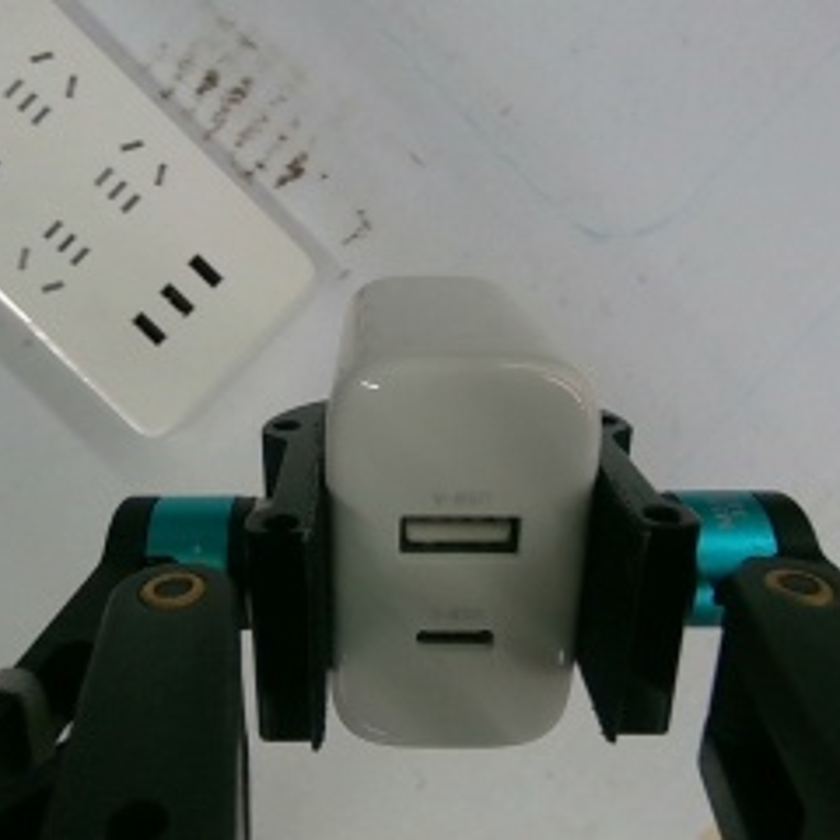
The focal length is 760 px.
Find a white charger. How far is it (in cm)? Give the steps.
Location: (460, 418)
Edge pixels: (334, 511), (586, 511)
Apparent size = 586 − 334 = 252 px
Real size ≈ 2.9 cm
Depth = focal length × real size ÷ apparent size = 760 × 2.9 ÷ 252 = 8.7 cm
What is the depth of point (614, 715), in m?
0.085
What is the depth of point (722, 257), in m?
0.298
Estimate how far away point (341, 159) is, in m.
0.290
